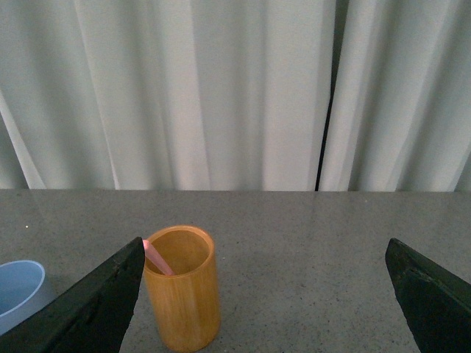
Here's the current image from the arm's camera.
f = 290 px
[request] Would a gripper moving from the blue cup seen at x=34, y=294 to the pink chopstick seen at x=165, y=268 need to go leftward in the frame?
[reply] no
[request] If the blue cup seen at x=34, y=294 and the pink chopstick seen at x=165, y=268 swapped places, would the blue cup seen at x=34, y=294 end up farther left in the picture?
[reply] no
